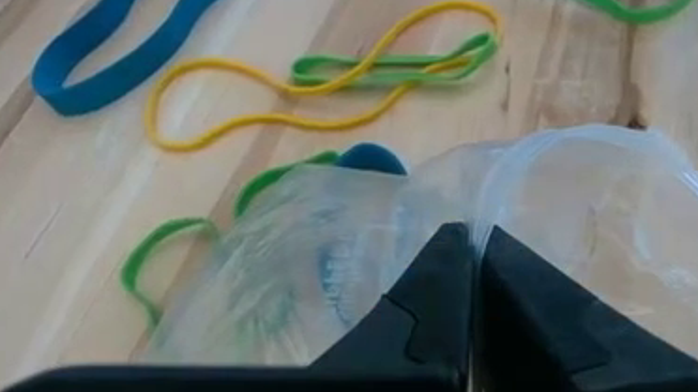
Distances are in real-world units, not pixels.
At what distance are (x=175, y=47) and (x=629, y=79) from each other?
18.9cm

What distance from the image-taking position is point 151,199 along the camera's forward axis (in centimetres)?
23.4

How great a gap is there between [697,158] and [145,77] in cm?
22.0

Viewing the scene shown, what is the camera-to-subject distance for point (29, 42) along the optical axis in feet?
0.96

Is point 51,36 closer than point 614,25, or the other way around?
point 614,25

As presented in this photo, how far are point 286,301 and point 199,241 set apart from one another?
0.04m

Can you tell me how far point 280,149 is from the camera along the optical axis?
0.764 ft

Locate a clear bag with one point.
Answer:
[603,233]

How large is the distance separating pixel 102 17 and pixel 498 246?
0.814 feet

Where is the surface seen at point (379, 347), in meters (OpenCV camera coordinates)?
(0.003, 0.016, 0.065)

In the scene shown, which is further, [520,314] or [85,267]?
[85,267]

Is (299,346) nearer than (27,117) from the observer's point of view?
Yes

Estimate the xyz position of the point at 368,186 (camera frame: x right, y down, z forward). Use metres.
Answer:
(0.007, -0.003, 0.207)

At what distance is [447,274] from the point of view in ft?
0.27

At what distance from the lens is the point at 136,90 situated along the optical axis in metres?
0.26

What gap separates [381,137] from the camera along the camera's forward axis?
0.23m

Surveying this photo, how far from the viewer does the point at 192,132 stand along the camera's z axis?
0.25 meters

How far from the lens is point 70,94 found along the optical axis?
0.842 ft
